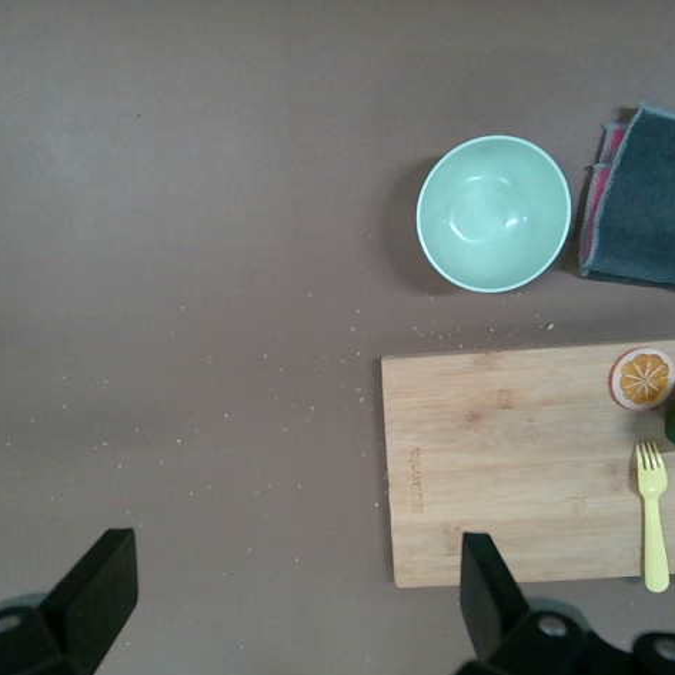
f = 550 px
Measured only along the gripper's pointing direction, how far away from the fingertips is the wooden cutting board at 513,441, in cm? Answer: 33.8 cm.
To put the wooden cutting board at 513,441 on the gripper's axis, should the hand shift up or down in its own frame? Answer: The gripper should go down.
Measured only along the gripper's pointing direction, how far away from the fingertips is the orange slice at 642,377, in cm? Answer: 32.4 cm.
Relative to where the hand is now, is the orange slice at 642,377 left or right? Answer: The orange slice at 642,377? right.
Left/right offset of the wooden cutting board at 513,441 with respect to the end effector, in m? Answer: Approximately 0.173 m to the right.
